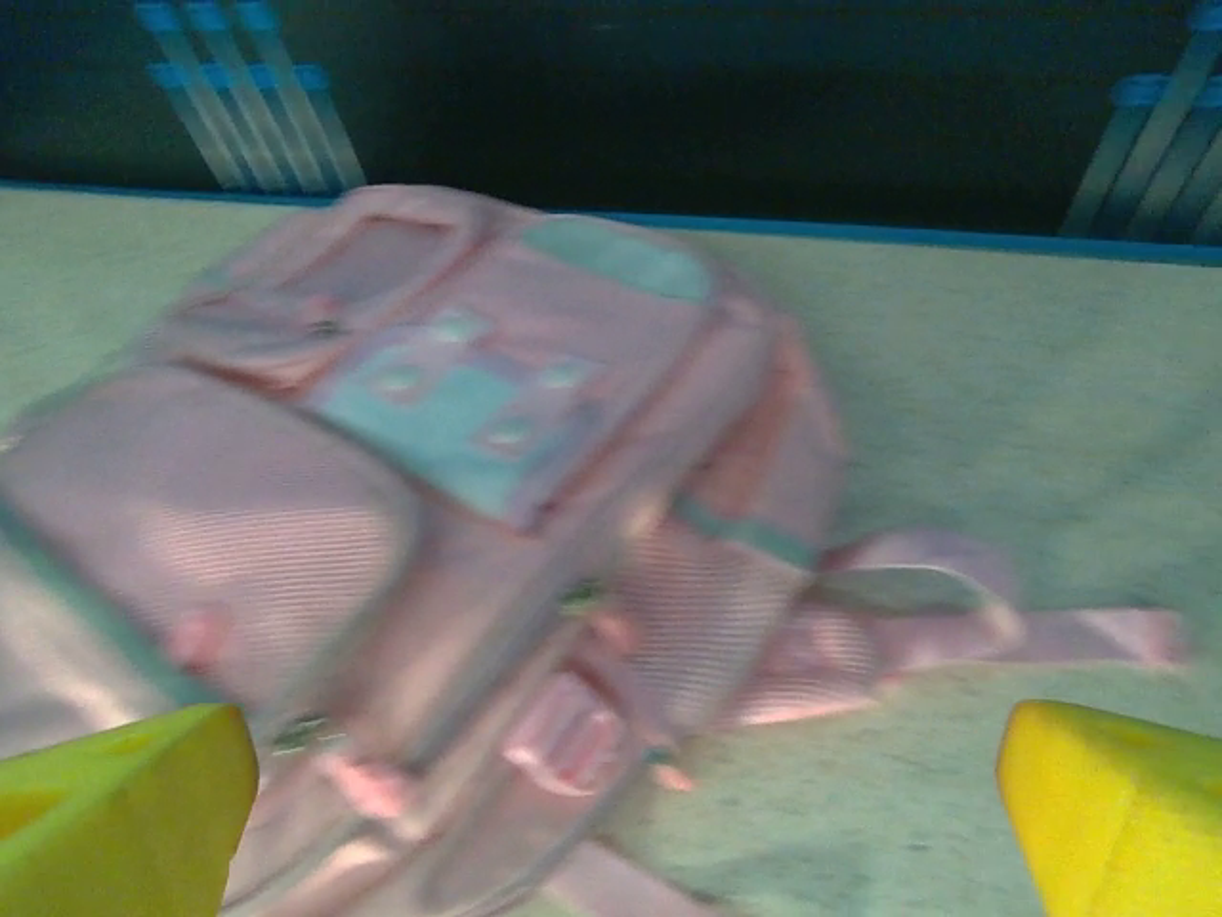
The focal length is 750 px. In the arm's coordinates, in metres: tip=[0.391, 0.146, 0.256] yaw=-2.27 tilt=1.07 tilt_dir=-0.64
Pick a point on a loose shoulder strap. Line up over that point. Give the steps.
Loose shoulder strap: pixel (993, 621)
Going straight down, the gripper lands at: (688, 902)
Error right in the picture ≈ 0.140 m
Error up in the picture ≈ 0.104 m
Picture right, in the arm's axes = (cos(yaw), sin(yaw)) = (cos(-2.27), sin(-2.27)) = (-0.644, -0.765)
Picture up, in the arm's axes = (-sin(yaw), cos(yaw)) = (0.765, -0.644)
Move = error right × picture right + error up × picture up = 0.140 × (-0.644, -0.765) + 0.104 × (0.765, -0.644) = (-0.011, -0.174) m
Target = tip + move = (0.391, 0.146) + (-0.011, -0.174) = (0.380, -0.028) m
Distance to move = √((-0.011)² + (-0.174)²) = 0.174 m
Already lined up (within 0.02 m)? 0.174 ≥ 0.02, so no
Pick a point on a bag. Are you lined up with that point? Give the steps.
Bag: pixel (421, 516)
Going straight down, the gripper lands at: (688, 902)
Error right in the picture ≈ -0.085 m
Error up in the picture ≈ 0.113 m
Picture right, in the arm's axes = (cos(yaw), sin(yaw)) = (cos(-2.27), sin(-2.27)) = (-0.644, -0.765)
Picture up, in the arm's axes = (-sin(yaw), cos(yaw)) = (0.765, -0.644)
Move = error right × picture right + error up × picture up = -0.085 × (-0.644, -0.765) + 0.113 × (0.765, -0.644) = (0.141, -0.008) m
Target = tip + move = (0.391, 0.146) + (0.141, -0.008) = (0.532, 0.138) m
Distance to move = √(0.141² + (-0.008)²) = 0.141 m
Lined up (within 0.02 m)? 0.141 ≥ 0.02, so no
